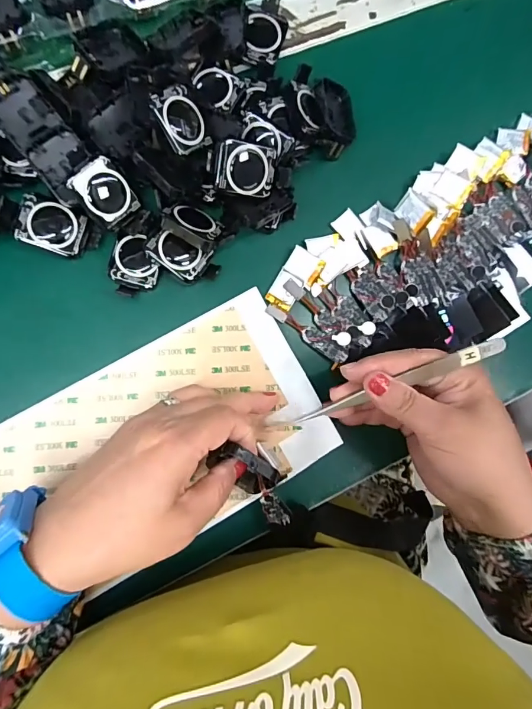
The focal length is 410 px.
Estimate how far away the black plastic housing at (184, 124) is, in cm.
25.0
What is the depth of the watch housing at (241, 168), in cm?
26.0
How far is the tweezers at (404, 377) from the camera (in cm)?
25.5
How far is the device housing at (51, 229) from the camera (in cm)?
26.1
